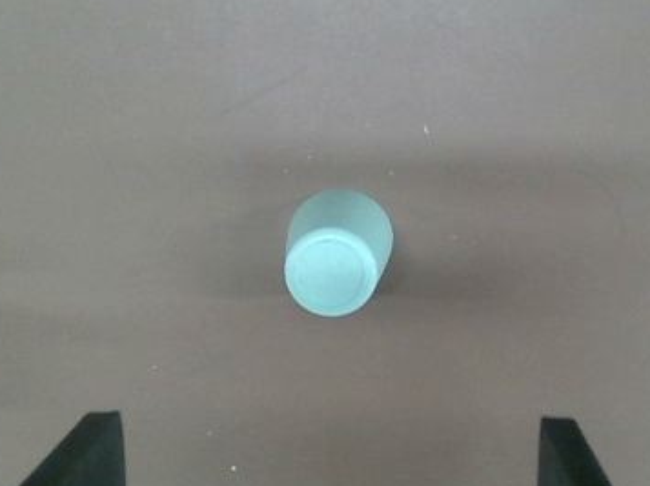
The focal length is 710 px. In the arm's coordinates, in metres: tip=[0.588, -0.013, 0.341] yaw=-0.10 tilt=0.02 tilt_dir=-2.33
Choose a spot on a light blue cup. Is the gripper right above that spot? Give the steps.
Light blue cup: at (337, 233)
Spot straight below the gripper: (372, 196)
Error right in the image: about -0.019 m
Error up in the image: about -0.010 m
Image right, in the arm's axes = (cos(yaw), sin(yaw)) = (cos(-0.10), sin(-0.10)) = (0.995, -0.100)
Image up, in the arm's axes = (-sin(yaw), cos(yaw)) = (0.100, 0.995)
Move = error right * image right + error up * image up = -0.019 * (0.995, -0.100) + (-0.010) * (0.100, 0.995) = (-0.020, -0.008) m
Target = tip + move = (0.588, -0.013) + (-0.020, -0.008) = (0.568, -0.021) m
Distance to move = sqrt((-0.020)^2 + (-0.008)^2) = 0.022 m
Lined up (within 0.02 m)? 0.022 >= 0.02, so no
